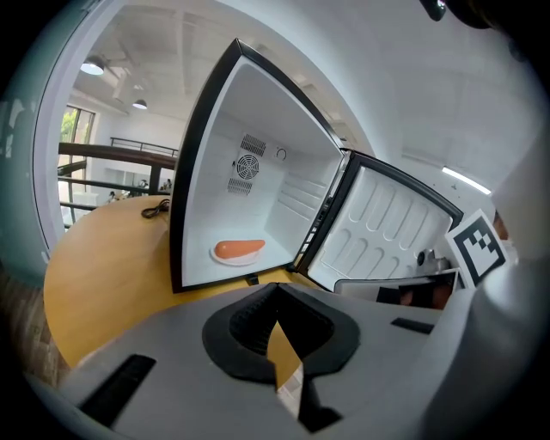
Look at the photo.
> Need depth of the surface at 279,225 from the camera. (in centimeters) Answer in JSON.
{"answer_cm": 53.3}
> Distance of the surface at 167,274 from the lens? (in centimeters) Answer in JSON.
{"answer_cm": 26.1}
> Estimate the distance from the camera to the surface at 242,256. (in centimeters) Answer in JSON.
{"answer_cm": 37.5}
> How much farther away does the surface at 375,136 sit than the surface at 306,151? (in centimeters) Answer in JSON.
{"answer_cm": 114.3}
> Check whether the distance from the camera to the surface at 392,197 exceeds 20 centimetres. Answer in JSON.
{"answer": true}
